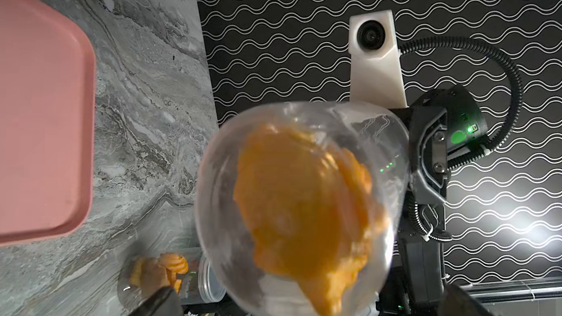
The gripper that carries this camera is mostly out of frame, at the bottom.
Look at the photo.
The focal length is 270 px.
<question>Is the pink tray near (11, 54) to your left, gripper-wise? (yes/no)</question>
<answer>Yes</answer>
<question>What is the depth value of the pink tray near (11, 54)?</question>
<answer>248 mm</answer>
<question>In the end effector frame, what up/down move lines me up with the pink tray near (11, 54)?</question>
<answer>48 mm up</answer>
